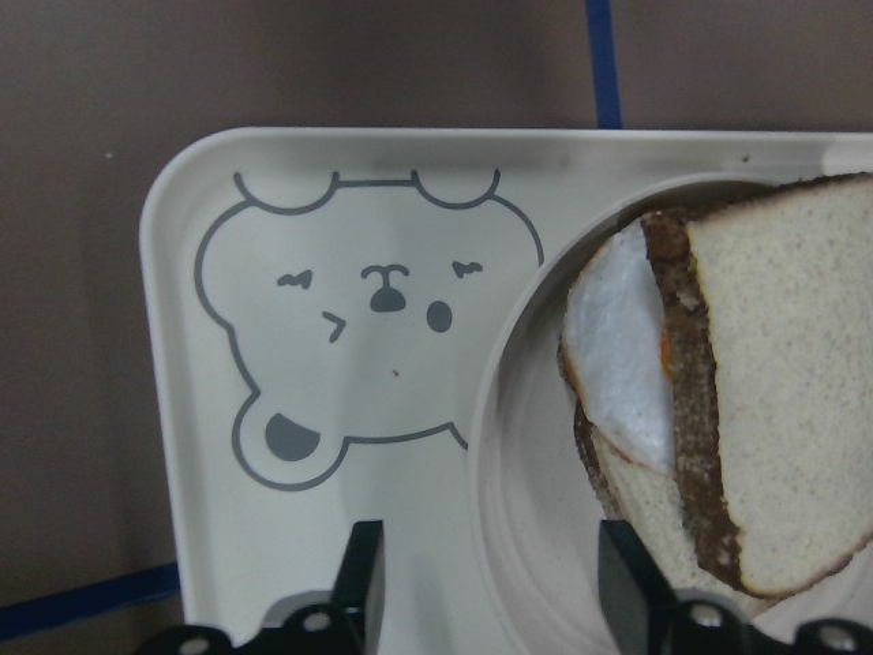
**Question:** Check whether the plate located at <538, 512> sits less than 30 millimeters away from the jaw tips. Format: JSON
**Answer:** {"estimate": false}

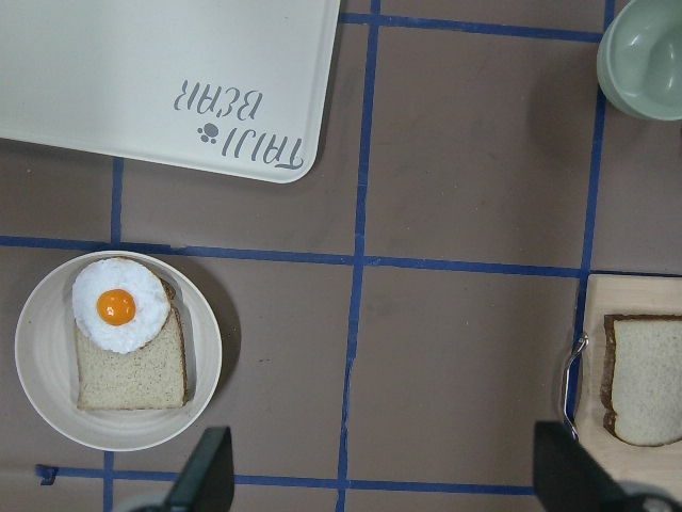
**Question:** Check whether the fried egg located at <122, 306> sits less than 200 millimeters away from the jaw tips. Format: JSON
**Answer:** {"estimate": false}

